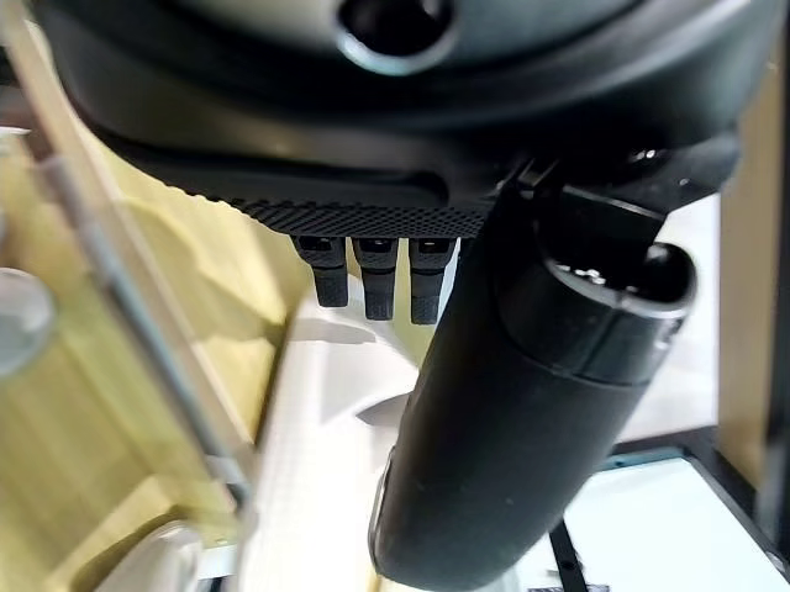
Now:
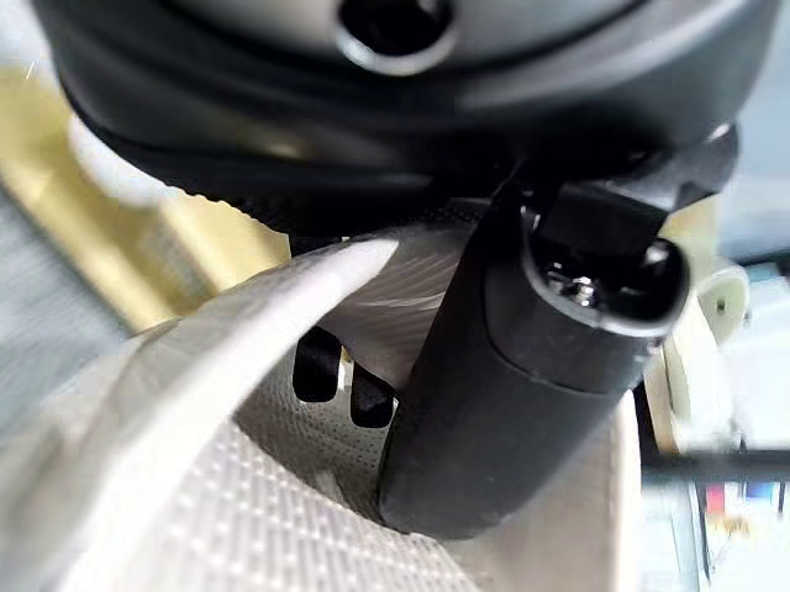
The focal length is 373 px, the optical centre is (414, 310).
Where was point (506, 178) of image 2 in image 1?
on the gripper
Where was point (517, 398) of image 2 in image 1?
on the gripper
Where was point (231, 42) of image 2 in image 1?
on the gripper
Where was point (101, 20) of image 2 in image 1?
on the gripper
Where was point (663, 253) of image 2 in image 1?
on the gripper
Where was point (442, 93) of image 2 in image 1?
on the gripper
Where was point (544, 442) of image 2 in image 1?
on the gripper
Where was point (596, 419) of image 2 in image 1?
on the gripper
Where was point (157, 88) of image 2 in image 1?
on the gripper
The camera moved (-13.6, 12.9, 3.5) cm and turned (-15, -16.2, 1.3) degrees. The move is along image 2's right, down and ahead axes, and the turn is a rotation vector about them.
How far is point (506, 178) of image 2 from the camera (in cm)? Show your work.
Match in image 1: it moves with the camera, so can't triangulate
Depth by eye ≈ 5.7 cm
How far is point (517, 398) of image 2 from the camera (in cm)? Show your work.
Match in image 1: it moves with the camera, so can't triangulate
Depth by eye ≈ 6.2 cm
